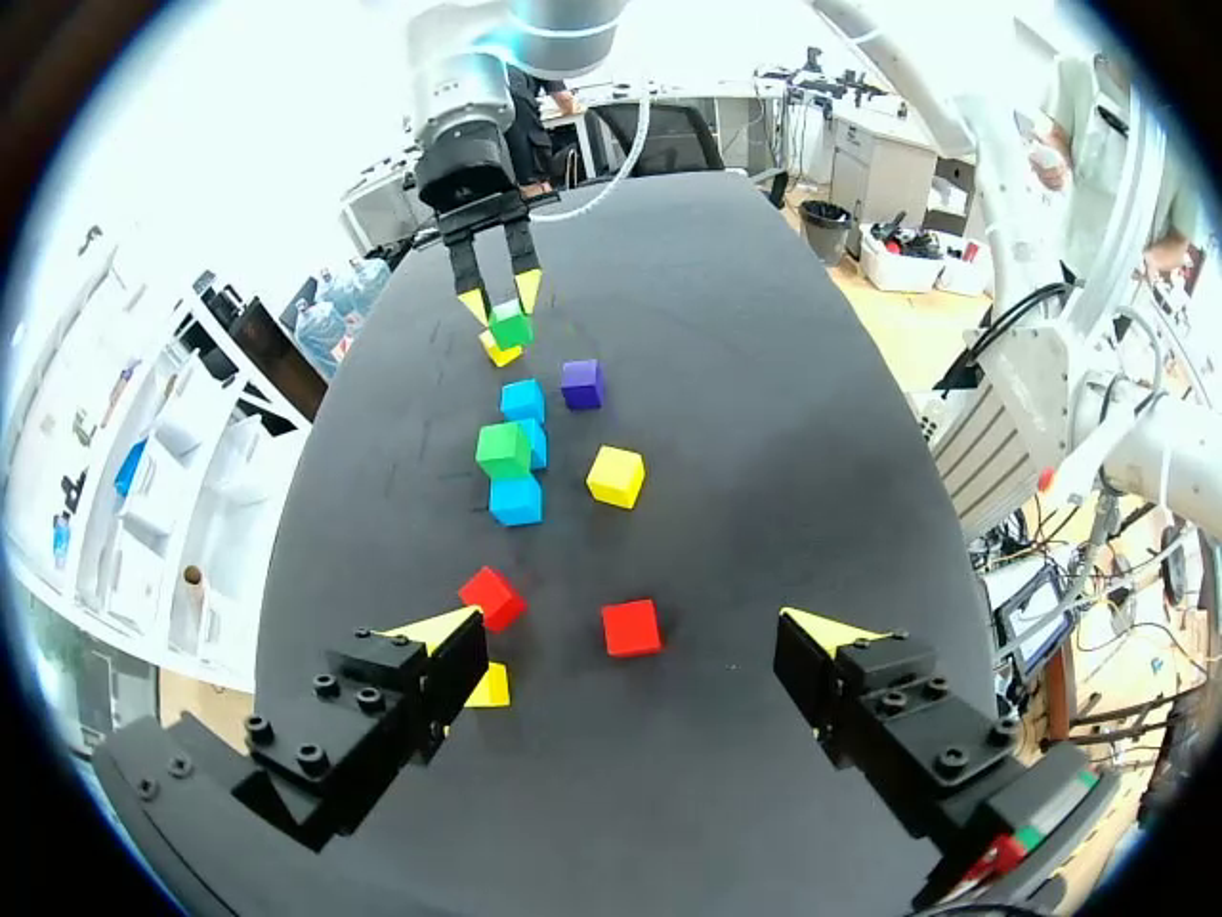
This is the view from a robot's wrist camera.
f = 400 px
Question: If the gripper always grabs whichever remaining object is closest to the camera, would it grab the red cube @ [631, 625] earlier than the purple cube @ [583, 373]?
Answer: yes

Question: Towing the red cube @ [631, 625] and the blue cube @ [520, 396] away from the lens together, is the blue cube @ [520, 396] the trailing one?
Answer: no

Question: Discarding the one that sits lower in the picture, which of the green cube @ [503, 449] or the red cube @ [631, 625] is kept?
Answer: the green cube

